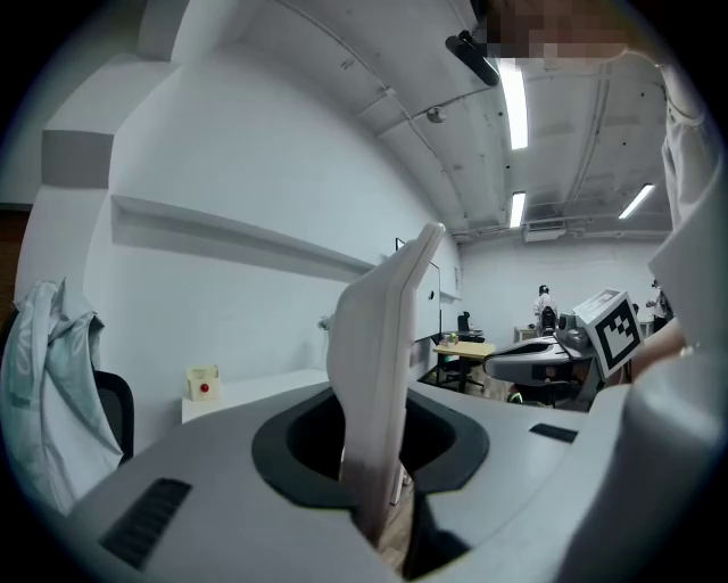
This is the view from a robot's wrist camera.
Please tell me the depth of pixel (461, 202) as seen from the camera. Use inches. about 125.0 in
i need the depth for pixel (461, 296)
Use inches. about 185.3 in
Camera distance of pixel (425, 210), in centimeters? about 281.8 cm
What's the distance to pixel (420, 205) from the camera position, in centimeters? about 261.3 cm
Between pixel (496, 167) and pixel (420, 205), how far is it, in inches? about 63.8 in
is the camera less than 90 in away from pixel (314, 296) yep
